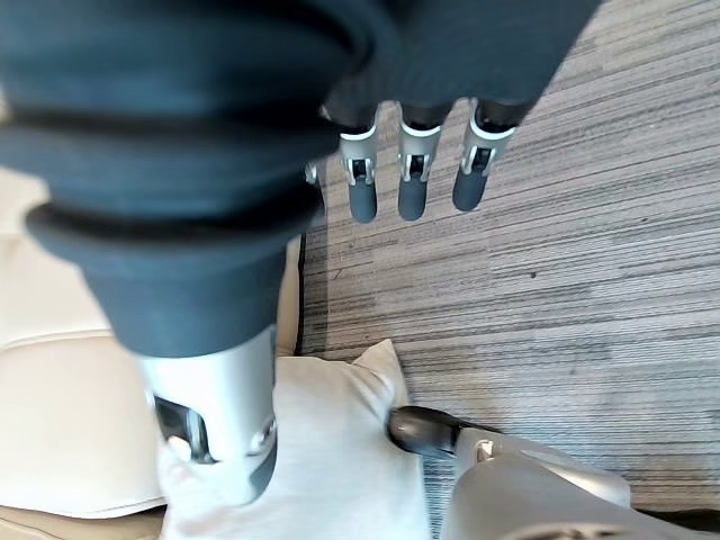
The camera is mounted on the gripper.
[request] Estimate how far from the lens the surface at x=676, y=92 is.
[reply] 55.0 centimetres.
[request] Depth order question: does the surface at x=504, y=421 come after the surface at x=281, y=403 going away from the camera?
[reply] Yes.
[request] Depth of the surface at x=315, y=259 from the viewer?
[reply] 76.1 centimetres.
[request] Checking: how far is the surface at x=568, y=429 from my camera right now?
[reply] 51.1 centimetres.
